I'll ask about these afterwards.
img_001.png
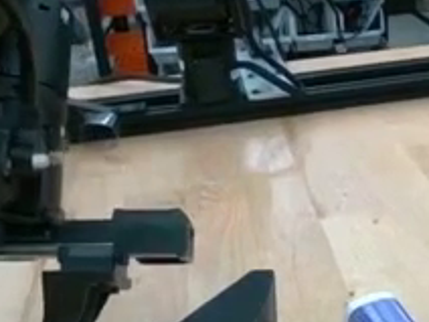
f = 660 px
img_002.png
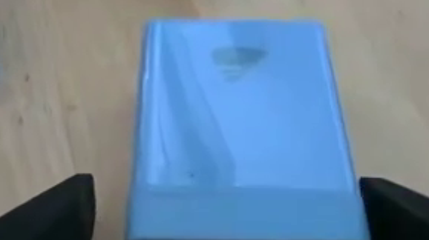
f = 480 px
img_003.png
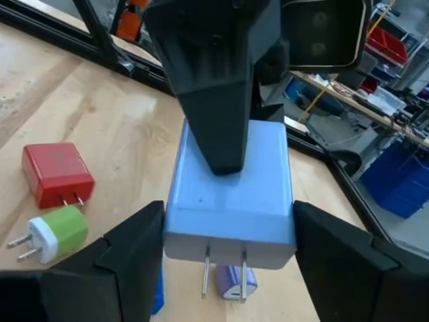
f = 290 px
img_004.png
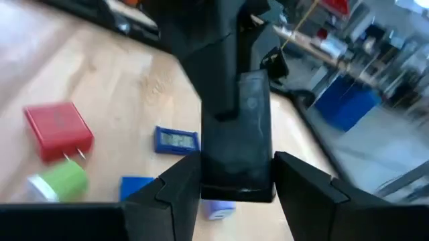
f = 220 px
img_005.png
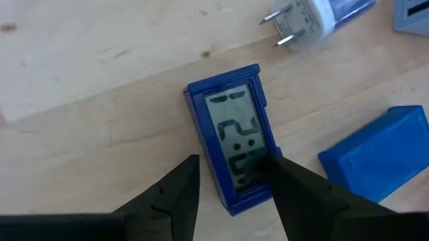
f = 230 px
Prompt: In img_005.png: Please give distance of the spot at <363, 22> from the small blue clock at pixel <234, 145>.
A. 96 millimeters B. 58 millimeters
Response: A. 96 millimeters

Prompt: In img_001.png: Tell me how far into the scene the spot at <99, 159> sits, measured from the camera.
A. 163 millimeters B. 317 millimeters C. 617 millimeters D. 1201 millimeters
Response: C. 617 millimeters

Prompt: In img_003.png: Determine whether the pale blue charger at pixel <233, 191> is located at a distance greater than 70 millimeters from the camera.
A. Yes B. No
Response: A. Yes

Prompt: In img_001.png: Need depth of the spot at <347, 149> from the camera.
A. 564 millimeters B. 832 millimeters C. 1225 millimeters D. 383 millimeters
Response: A. 564 millimeters

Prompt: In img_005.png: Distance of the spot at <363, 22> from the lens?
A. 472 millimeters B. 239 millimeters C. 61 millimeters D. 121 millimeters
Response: D. 121 millimeters

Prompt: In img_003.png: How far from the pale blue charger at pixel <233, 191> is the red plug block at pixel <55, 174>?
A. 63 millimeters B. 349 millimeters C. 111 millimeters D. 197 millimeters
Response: D. 197 millimeters

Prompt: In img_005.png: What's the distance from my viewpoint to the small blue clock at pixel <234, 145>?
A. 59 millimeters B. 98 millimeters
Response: B. 98 millimeters

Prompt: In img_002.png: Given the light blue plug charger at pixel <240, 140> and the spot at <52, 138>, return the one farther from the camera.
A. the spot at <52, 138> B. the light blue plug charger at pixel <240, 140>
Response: A. the spot at <52, 138>

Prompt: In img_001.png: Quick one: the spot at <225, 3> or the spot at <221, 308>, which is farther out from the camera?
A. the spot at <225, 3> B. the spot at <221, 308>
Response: A. the spot at <225, 3>

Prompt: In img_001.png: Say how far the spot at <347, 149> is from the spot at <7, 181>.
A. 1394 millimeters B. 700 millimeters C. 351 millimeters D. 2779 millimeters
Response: C. 351 millimeters

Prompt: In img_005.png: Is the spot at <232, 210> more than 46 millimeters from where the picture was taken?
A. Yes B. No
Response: A. Yes

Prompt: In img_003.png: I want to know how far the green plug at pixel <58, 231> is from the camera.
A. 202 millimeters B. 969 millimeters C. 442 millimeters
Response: A. 202 millimeters

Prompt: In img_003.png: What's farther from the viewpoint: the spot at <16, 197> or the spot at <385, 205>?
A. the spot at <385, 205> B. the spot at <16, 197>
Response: A. the spot at <385, 205>

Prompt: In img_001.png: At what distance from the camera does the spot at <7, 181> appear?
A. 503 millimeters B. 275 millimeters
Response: B. 275 millimeters

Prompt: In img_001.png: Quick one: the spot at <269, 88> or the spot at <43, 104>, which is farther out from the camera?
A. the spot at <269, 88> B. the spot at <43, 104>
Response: A. the spot at <269, 88>

